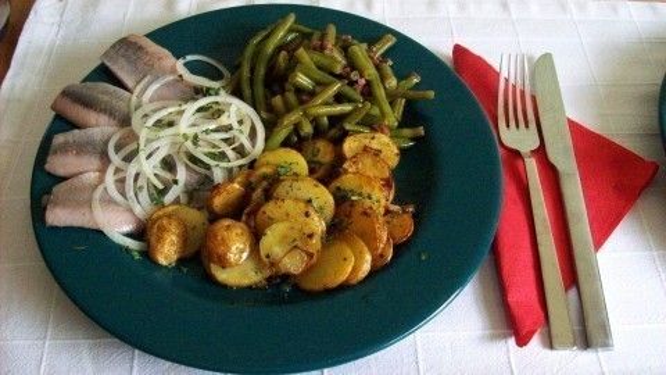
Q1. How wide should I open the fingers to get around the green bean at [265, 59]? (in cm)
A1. ~0.8 centimeters

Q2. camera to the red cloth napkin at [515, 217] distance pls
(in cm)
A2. ~62.0 centimeters

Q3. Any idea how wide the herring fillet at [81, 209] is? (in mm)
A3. ~33 millimeters

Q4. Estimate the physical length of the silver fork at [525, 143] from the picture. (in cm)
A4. ~19.4 centimeters

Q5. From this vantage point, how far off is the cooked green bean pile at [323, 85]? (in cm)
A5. ~65.3 centimeters

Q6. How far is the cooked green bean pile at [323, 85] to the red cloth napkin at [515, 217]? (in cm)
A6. ~15.0 centimeters

